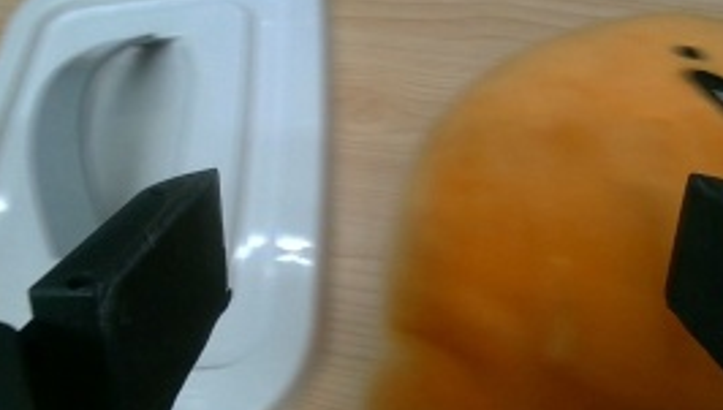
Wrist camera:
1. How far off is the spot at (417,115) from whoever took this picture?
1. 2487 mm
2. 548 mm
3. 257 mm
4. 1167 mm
3
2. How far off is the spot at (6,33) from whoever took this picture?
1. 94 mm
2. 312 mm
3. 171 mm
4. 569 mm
2
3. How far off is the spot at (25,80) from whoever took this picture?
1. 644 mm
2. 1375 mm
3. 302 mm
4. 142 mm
3
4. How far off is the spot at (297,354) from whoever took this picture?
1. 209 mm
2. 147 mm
1
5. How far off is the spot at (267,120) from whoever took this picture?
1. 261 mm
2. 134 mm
1
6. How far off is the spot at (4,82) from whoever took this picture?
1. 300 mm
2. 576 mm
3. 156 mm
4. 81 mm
1
